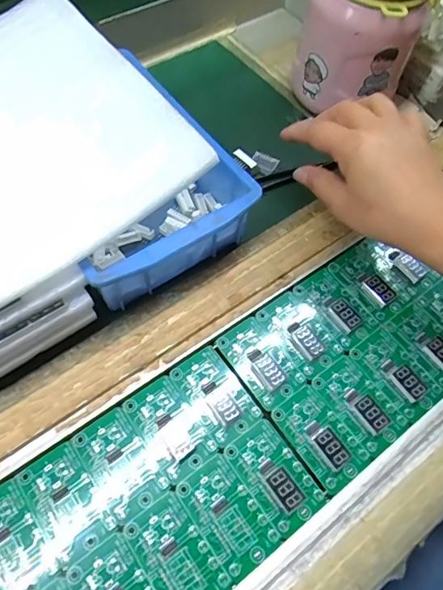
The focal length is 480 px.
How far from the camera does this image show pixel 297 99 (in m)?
0.46

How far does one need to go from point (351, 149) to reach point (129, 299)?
185 millimetres

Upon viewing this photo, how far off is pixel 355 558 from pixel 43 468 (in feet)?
0.63

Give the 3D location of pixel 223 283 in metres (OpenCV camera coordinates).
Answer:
(0.002, -0.009, 0.364)

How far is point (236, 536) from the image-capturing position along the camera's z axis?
0.30m

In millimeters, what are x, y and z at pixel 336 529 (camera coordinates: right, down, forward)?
(68, 137, 293)

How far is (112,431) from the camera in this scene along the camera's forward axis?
0.32 meters

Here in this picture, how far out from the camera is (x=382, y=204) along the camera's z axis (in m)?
0.31

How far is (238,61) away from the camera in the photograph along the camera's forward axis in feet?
1.65

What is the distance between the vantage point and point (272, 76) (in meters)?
0.49

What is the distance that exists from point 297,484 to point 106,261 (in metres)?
0.20

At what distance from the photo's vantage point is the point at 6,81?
0.34 m

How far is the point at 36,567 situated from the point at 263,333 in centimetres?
19.8

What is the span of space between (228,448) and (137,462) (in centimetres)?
5.9

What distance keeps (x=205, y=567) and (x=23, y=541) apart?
0.11 meters

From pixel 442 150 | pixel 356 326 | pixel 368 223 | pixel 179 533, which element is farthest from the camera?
pixel 442 150

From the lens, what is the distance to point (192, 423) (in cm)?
32.3

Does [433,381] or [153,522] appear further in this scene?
[433,381]

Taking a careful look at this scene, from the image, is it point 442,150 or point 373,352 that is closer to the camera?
point 373,352

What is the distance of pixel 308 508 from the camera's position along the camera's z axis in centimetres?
30.4

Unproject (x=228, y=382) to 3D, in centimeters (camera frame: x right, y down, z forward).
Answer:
(0.5, 6.0, 33.8)

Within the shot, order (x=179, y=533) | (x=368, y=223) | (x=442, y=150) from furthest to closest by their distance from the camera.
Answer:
(x=442, y=150), (x=368, y=223), (x=179, y=533)
